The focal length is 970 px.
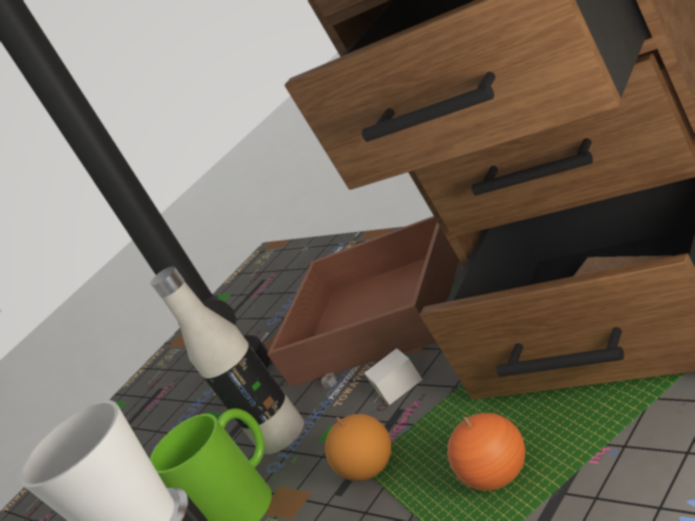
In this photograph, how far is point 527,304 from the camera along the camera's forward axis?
32.38 inches

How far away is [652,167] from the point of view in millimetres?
819

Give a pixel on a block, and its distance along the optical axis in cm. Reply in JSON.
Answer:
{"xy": [393, 376], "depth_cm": 101.1}

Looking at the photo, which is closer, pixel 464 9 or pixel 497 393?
pixel 464 9

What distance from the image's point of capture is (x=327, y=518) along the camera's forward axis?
36.00 inches

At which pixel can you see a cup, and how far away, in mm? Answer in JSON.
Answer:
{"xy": [100, 475], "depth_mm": 673}

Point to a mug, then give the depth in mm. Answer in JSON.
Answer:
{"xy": [215, 467], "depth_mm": 940}

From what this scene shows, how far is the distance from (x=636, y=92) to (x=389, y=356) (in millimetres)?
396

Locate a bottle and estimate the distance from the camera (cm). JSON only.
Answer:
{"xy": [229, 364], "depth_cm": 101.1}

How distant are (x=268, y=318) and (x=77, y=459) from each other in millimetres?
630

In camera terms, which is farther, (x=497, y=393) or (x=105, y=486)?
(x=497, y=393)

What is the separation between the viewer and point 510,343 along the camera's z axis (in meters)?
0.859

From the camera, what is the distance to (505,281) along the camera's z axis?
99.9 centimetres

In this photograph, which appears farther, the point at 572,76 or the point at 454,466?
the point at 454,466

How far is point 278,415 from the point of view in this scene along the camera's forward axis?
104.6 centimetres

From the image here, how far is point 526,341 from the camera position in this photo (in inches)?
33.46

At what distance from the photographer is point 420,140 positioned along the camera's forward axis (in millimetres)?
774

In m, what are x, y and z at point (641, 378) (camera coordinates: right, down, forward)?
(0.255, 0.102, 0.840)

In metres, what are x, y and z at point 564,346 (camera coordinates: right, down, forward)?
(0.187, 0.074, 0.836)

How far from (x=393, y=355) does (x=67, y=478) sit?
1.459 ft

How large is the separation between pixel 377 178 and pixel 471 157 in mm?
116
